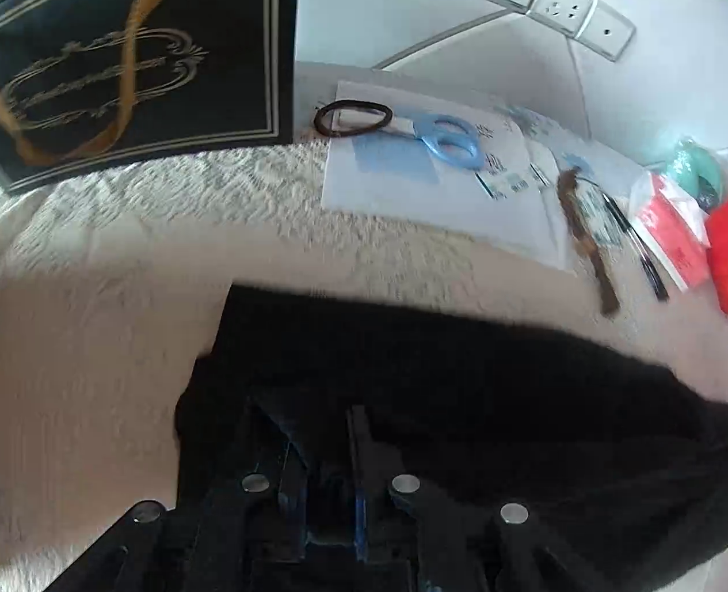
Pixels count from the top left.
How much distance separates the camera from the surface at (500, 241)?
(A) 45 cm
(B) 25 cm
Answer:
B
Distance from the black gift bag at (126, 63) to the black T-shirt at (500, 397)?
(A) 19 cm
(B) 7 cm
(C) 11 cm
(D) 31 cm
Answer:
D
The black T-shirt at (500, 397) is how far from the camera?
(A) 35 cm
(B) 19 cm
Answer:
B
I'd like the distance from the camera to the surface at (58, 529).
(A) 59 cm
(B) 34 cm
(C) 20 cm
(D) 11 cm
Answer:
D
Checking: how far is the black gift bag at (126, 63) from my camera right now?
(A) 10 cm
(B) 16 cm
(C) 6 cm
(D) 3 cm
Answer:
B
